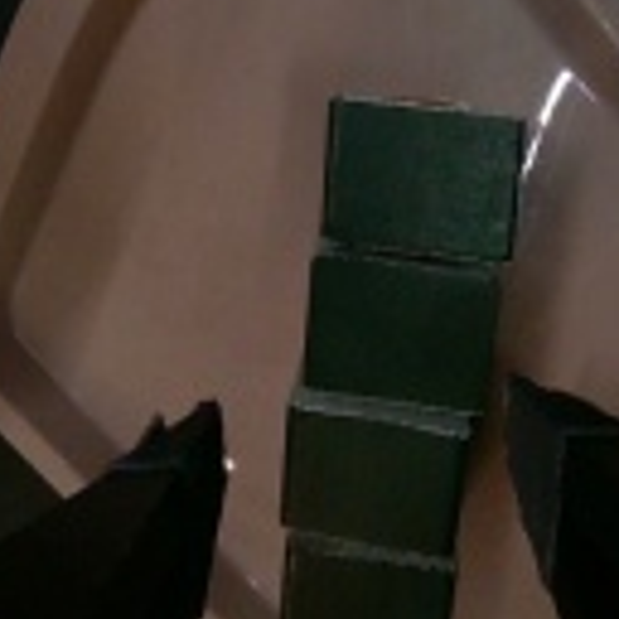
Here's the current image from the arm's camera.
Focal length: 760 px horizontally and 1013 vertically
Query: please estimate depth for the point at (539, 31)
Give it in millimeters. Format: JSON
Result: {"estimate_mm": 178}
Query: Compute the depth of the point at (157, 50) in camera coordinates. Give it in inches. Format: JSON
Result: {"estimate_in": 7.2}
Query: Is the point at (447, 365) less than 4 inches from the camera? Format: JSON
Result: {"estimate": false}
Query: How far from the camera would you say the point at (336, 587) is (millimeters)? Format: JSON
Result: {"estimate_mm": 157}
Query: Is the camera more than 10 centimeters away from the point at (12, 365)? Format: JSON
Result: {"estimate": true}
